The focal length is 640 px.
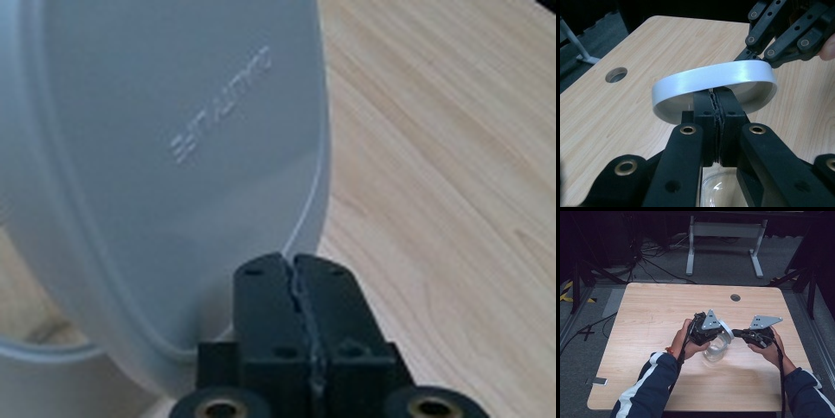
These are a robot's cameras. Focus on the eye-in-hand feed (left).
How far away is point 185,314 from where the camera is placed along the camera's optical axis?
102 mm

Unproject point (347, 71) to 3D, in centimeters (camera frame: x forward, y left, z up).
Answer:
(37.9, -4.0, 7.9)

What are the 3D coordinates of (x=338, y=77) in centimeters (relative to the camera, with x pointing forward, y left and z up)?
(37.5, -3.4, 7.4)

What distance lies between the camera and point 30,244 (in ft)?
0.26

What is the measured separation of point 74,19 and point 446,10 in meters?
0.42

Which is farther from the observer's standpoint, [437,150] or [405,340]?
[437,150]

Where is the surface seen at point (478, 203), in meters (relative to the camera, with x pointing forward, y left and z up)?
(0.316, -0.097, 0.002)

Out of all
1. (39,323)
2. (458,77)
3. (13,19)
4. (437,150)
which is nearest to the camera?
(13,19)

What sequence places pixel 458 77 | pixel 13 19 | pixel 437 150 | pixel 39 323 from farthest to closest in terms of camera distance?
pixel 458 77 > pixel 437 150 > pixel 39 323 > pixel 13 19

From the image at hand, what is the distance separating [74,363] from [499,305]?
21.0 cm

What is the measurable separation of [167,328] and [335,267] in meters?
0.03

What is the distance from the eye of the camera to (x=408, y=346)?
0.821 ft

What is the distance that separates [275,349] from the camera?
0.266 feet

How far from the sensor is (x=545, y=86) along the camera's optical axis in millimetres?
400

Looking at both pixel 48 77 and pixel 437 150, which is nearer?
pixel 48 77

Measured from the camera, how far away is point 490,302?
0.894 ft

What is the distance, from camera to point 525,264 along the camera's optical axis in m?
0.29

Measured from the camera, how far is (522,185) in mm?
330

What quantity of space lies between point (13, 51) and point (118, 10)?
16mm

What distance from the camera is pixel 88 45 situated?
0.245ft

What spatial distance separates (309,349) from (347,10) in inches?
14.90

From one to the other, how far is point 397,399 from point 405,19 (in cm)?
39.5
